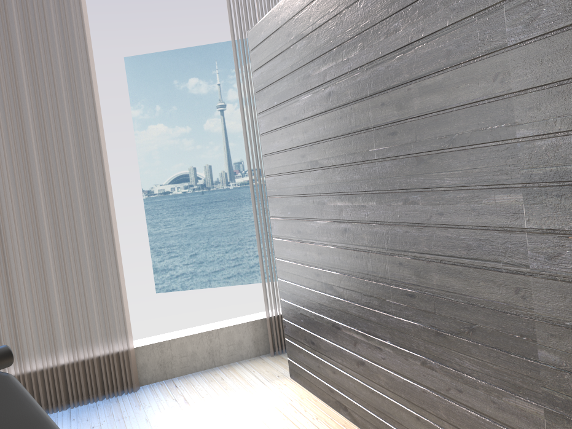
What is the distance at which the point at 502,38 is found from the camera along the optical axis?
1.50 m

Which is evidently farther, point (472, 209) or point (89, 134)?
point (89, 134)

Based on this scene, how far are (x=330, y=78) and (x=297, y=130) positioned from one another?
17.6 inches

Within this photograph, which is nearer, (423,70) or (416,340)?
(423,70)

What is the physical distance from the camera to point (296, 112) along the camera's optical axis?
2.79m

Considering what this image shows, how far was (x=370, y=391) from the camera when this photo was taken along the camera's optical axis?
2.48 meters

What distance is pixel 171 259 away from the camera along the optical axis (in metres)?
34.0

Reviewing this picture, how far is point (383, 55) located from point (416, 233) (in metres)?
0.68

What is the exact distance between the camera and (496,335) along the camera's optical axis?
5.54 feet

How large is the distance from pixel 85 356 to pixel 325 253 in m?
1.73

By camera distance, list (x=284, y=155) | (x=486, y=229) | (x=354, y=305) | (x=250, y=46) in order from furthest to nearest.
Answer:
(x=250, y=46) > (x=284, y=155) > (x=354, y=305) > (x=486, y=229)

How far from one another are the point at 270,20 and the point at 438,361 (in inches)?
76.8

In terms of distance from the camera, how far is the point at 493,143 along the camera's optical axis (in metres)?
1.59

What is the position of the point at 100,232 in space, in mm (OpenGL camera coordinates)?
(-1164, -110, -3429)

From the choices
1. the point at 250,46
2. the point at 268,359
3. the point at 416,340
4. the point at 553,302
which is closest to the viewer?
the point at 553,302

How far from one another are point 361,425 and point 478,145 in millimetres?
1563

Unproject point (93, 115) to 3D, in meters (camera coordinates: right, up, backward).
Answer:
(-1.20, 0.62, -3.39)

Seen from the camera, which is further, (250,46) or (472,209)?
(250,46)

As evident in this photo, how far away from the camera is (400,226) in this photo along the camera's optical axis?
2.08 meters

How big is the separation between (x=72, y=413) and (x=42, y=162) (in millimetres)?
1511

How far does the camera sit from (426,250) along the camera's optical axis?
6.40 feet

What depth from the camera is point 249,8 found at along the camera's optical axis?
3.76 meters

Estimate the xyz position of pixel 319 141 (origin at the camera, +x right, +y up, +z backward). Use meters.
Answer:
(0.16, 0.35, -2.61)
